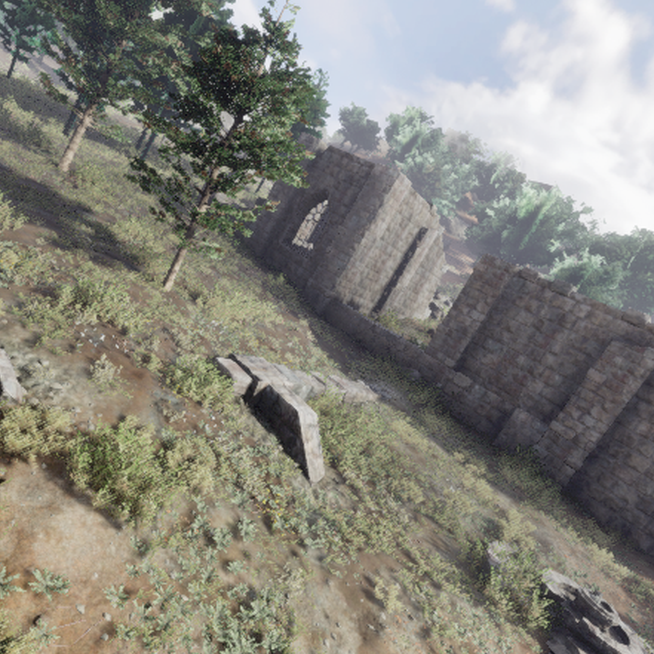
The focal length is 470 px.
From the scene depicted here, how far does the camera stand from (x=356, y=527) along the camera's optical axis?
30.8ft

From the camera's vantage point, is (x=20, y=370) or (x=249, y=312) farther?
(x=249, y=312)

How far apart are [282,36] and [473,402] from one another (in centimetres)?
1339

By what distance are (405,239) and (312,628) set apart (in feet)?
66.1

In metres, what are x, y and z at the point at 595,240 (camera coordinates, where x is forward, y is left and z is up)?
(55.59, -28.51, 9.19)

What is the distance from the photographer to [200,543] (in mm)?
6605

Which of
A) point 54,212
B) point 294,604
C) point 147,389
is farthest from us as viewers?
point 54,212

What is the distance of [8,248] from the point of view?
1065cm

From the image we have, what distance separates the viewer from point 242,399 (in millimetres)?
10678

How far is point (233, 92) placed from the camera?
11794mm

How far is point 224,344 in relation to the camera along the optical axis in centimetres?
1278

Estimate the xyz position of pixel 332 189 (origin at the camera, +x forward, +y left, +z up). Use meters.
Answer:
(22.29, -0.16, 6.34)

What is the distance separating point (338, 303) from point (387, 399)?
6.39m

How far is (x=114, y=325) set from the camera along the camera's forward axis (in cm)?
998

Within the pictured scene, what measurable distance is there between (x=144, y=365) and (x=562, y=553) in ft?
36.7

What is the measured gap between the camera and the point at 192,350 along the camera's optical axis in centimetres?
1118

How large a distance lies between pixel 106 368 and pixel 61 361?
768 mm

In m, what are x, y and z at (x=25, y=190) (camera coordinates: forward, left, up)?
(14.20, 9.63, 4.37)

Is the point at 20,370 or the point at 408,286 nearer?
the point at 20,370

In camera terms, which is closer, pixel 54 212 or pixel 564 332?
pixel 54 212

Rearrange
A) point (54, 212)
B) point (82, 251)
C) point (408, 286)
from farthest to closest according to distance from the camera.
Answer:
point (408, 286) > point (54, 212) > point (82, 251)

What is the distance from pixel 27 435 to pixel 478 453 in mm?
13738

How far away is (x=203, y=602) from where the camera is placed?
583 centimetres
